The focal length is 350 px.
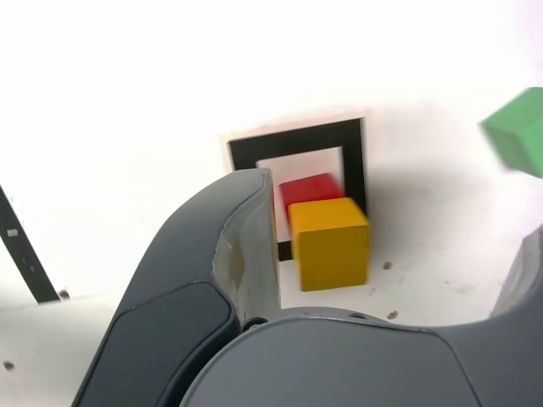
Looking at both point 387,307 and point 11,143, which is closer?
point 11,143

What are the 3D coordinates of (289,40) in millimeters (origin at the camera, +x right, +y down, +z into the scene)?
(12, -106, 223)

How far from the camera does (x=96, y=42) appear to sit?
0.216m

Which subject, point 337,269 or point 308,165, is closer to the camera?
point 337,269

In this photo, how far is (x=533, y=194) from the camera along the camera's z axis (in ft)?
0.910

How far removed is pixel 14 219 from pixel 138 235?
94 mm

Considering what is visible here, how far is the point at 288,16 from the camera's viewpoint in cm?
21.7

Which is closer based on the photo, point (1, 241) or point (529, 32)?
point (529, 32)

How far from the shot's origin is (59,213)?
0.850 ft

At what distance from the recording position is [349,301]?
307mm

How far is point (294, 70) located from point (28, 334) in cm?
31.8

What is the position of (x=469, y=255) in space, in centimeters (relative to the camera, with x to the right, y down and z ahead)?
(17.1, 4.4, 29.6)

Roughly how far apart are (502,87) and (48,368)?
44.8 centimetres

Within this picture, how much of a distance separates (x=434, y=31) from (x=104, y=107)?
22.6cm

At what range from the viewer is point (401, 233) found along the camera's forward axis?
284 millimetres

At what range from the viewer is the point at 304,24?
0.220 m

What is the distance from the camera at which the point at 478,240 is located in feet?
0.955

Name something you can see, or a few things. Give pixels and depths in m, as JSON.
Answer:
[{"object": "yellow cube", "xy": [330, 240], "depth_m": 0.197}, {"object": "red cube", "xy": [307, 188], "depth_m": 0.244}, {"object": "green cube", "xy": [523, 131], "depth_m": 0.216}]
